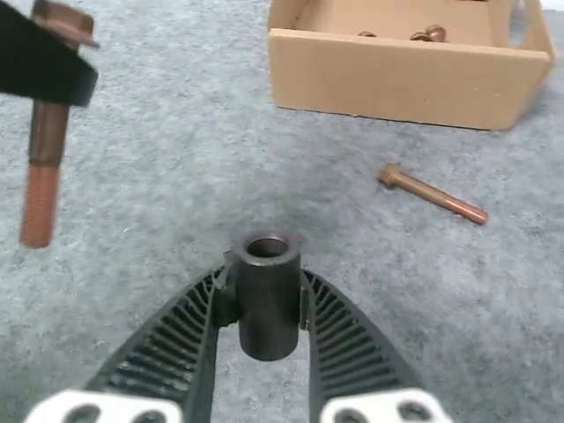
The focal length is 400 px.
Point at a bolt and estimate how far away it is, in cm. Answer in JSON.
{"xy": [390, 175], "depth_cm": 27.4}
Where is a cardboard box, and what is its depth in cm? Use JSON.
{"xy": [474, 79], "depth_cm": 27.6}
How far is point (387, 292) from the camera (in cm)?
24.4
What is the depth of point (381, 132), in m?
0.32
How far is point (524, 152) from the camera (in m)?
0.30
